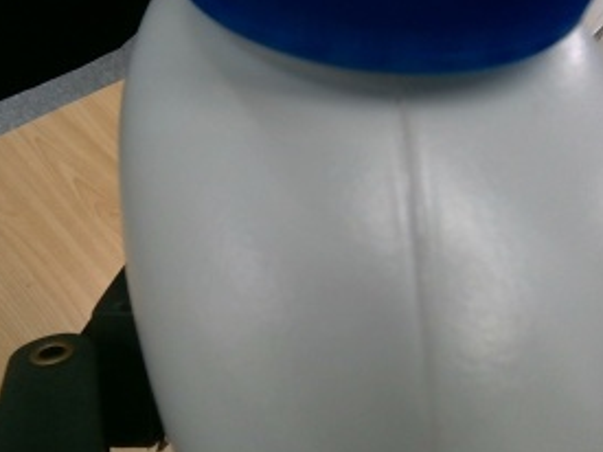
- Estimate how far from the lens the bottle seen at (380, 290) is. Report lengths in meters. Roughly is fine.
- 0.06 meters
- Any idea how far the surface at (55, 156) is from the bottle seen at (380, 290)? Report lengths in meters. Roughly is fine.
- 0.47 meters
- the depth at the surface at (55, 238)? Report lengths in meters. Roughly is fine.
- 0.39 meters
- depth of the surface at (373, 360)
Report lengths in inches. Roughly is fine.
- 2 inches
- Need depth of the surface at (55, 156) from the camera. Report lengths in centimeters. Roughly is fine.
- 45 centimeters
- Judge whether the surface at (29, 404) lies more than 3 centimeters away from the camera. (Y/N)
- Y
